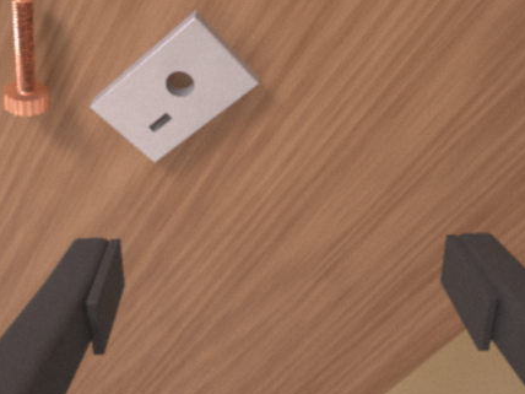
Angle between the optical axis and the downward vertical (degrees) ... 39
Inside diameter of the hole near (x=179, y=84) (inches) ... 0.5
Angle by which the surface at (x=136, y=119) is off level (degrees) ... 0
